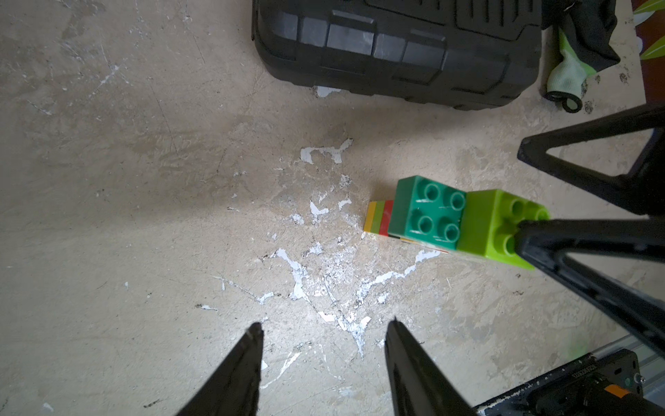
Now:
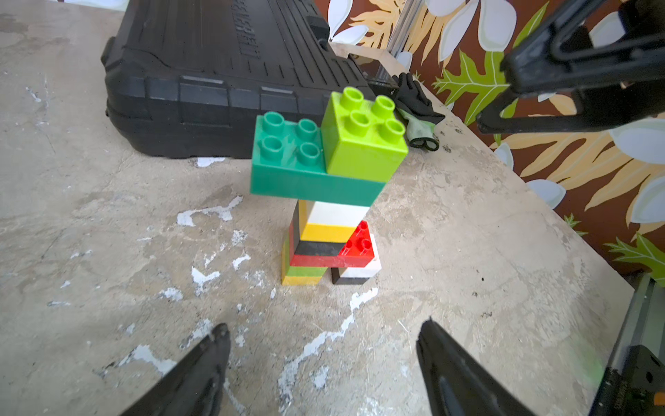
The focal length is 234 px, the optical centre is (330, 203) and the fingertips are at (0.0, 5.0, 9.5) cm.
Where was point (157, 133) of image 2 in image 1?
[296, 70]
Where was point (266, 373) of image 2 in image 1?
[350, 285]
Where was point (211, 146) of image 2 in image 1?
[337, 83]
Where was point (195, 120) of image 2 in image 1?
[333, 64]
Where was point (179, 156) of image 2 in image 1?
[303, 84]
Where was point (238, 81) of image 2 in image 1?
[388, 18]
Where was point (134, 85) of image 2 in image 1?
[288, 25]
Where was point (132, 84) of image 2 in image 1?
[286, 23]
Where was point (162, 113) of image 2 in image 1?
[306, 56]
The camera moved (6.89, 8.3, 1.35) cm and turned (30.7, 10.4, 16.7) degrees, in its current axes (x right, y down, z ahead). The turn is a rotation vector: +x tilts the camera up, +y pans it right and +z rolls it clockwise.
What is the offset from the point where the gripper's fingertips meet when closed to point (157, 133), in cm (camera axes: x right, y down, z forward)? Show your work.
Same point in image 1: (296, 70)
Lens distortion: small
Corrected for the turn = (296, 70) rotated by (-30.7, -10.4, -16.7) degrees = (241, 223)
Parallax in y = 223 - 133 = 90 px
Pixels from centre = 223 - 203 = 20 px
Depth = (focal length × move down - pixels from centre × move ahead) / parallax = (234 × 8.3 - 20 × 1.35) / 90 = (1942.2 - 27) / 90 = 1915.2 / 90 = 21.3 cm
Right of the camera ≈ -15.7 cm
Down from the camera ≈ -6.0 cm
From the fingertips = (right, down, depth) - fingertips = (-15.7, -6.0, 21.3) - (0.0, 5.0, 9.5) = (-15.7, -11.0, 11.8) cm
Between the fingers? no
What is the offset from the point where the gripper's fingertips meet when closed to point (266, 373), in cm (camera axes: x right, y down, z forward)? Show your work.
Same point in image 1: (350, 285)
Lens distortion: small
Corrected for the turn = (350, 285) rotated by (-30.7, -10.4, -16.7) degrees = (363, 469)
Parallax in x = 363 - 266 = 97 px
Pixels from centre = 363 - 330 = 33 px
Depth = (focal length × move right - pixels from centre × move ahead) / parallax = (234 × 6.89 - 33 × 1.35) / 97 = (1612.26 - 44.55) / 97 = 1567.71 / 97 = 16.2 cm
Right of the camera ≈ -4.4 cm
Down from the camera ≈ 11.0 cm
From the fingertips = (right, down, depth) - fingertips = (-4.4, 11.0, 16.2) - (0.0, 5.0, 9.5) = (-4.4, 6.0, 6.7) cm
Between the fingers? no
